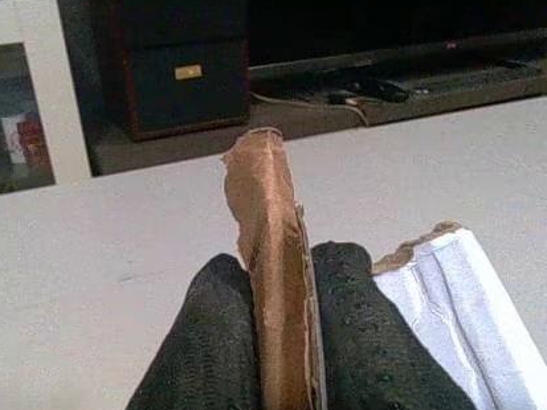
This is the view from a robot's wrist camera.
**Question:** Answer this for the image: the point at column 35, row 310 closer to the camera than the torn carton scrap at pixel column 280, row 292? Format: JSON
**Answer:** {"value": false}

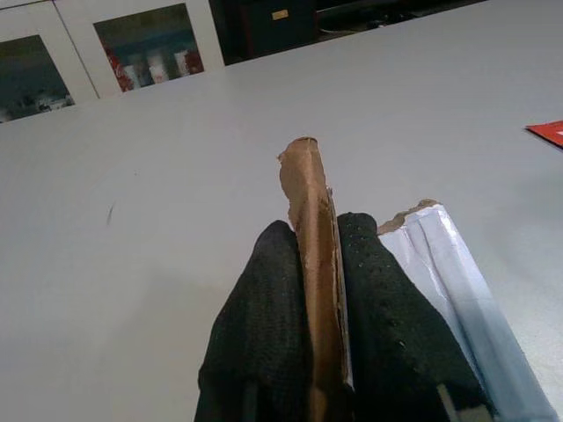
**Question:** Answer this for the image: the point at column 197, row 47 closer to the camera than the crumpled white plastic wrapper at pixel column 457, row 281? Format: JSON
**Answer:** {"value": false}

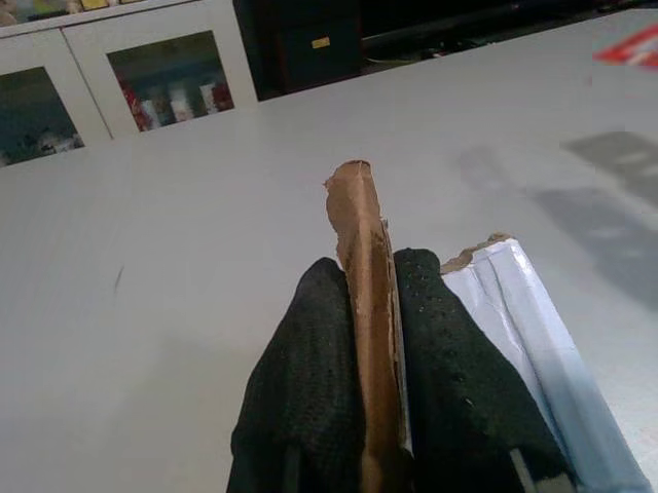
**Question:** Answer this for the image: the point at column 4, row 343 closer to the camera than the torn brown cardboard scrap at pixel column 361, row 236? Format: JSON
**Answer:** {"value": false}

